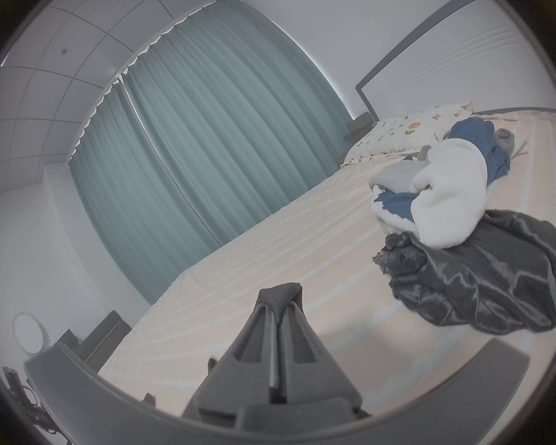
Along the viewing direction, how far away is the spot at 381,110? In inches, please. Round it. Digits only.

32

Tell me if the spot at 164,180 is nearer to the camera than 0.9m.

no

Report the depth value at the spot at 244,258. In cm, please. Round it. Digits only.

61

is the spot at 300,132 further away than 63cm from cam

yes

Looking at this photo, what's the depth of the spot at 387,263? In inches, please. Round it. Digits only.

6

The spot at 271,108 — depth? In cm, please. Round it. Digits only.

117

